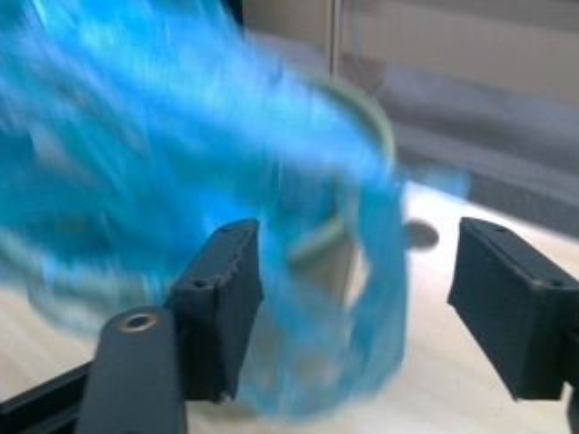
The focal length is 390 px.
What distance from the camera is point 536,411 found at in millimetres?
292

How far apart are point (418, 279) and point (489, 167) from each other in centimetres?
140.8

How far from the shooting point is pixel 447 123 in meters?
1.84

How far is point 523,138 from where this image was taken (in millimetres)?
1735

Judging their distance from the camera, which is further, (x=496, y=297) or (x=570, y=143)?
(x=570, y=143)

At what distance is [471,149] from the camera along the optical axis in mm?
1680

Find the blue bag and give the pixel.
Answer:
[210, 208]

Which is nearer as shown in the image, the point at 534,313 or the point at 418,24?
the point at 534,313

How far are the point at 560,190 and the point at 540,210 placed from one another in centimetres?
17.8

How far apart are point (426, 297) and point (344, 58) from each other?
1.62m

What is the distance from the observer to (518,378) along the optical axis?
7.2cm

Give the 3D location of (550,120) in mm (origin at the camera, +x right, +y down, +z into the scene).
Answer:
(1300, -483, 1845)

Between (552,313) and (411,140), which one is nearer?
(552,313)

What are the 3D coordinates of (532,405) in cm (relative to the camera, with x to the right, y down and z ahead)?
(19.3, 15.0, 29.5)

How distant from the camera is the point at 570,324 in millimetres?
66

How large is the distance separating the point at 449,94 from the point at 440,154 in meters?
0.59

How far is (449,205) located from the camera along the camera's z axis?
1.560 feet

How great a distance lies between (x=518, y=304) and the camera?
2.82 inches
